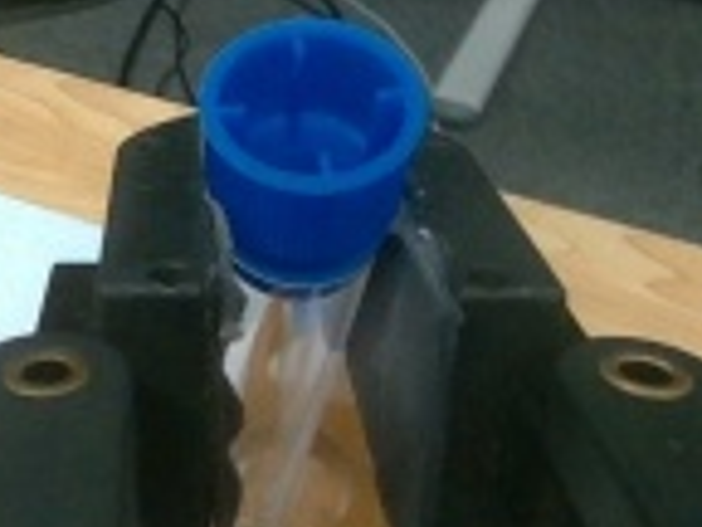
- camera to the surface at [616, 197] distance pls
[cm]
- The surface at [616, 197] sits about 136.9 centimeters away.
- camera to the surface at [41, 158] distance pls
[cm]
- The surface at [41, 158] sits about 40.2 centimeters away.
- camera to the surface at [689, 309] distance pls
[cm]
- The surface at [689, 309] sits about 37.7 centimeters away.
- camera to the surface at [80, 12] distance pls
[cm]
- The surface at [80, 12] sits about 159.7 centimeters away.
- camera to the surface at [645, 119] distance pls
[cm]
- The surface at [645, 119] sits about 148.8 centimeters away.
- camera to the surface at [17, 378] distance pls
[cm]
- The surface at [17, 378] sits about 6.5 centimeters away.
